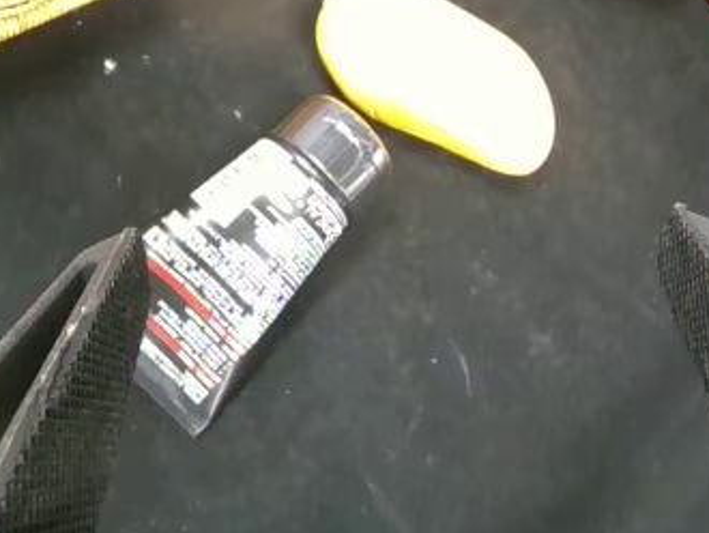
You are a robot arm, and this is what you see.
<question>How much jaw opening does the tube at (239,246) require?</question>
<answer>about 51 millimetres</answer>
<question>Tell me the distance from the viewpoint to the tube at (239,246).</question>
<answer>about 258 millimetres</answer>
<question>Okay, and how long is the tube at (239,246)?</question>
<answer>about 131 millimetres</answer>
